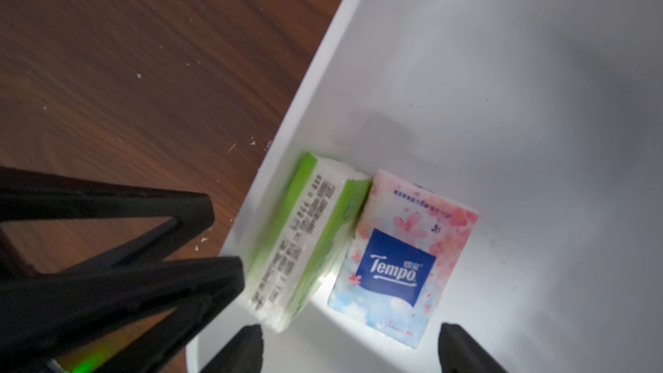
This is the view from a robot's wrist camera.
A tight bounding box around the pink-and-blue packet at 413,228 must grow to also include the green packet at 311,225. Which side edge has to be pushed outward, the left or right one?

left

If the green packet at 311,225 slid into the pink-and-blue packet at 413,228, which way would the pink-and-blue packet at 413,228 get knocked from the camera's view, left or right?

right

